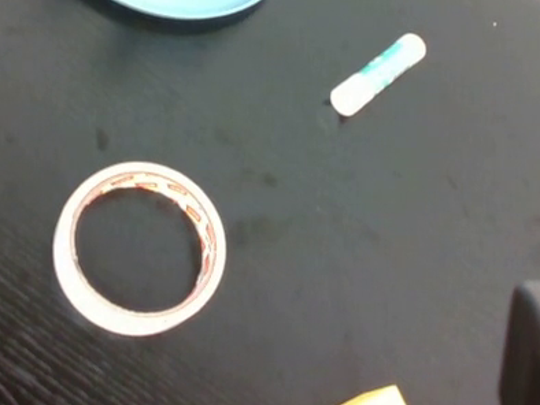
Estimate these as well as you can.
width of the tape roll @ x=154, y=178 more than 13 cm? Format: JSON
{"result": false}
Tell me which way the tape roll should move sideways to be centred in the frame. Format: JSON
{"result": "right"}
